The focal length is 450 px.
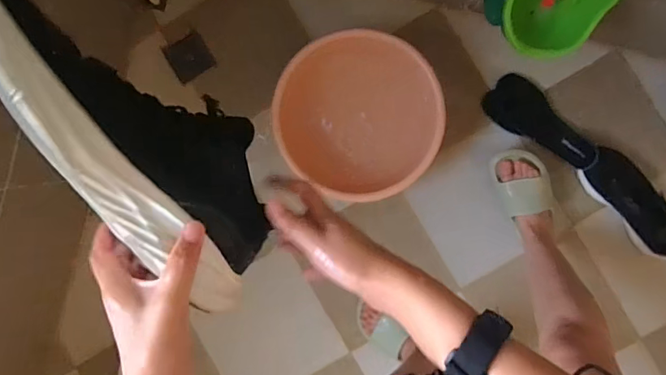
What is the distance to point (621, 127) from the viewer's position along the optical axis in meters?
0.99

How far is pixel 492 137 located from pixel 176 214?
0.84 meters

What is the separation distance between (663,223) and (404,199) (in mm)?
543

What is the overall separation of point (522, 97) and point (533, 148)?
11.7 cm

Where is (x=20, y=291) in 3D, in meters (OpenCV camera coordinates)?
(-0.639, 0.207, 0.975)

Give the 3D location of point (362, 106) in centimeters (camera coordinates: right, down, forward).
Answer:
(6.6, -17.9, 96.0)

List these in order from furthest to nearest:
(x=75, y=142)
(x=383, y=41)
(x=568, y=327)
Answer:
1. (x=383, y=41)
2. (x=568, y=327)
3. (x=75, y=142)

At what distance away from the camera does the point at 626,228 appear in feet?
3.19

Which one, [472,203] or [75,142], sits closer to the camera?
[75,142]

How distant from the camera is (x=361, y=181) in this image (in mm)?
1017

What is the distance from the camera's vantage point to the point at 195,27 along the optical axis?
1.03 m

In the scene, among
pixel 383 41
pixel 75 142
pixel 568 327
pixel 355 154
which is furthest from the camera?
pixel 355 154

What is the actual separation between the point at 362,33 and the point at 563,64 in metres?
0.46

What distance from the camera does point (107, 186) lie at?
0.32 meters

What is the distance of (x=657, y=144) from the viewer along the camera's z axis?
98.1cm

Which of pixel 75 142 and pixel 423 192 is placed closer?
pixel 75 142

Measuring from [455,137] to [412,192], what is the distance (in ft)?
0.54

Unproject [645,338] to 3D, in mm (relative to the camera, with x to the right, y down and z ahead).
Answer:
(699, 332, 1018)

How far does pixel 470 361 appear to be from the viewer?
31.2cm

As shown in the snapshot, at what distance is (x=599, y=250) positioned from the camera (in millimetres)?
1013

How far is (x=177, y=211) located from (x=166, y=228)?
0.01m

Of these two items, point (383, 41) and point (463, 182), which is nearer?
point (383, 41)

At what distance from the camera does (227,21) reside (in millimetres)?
1027
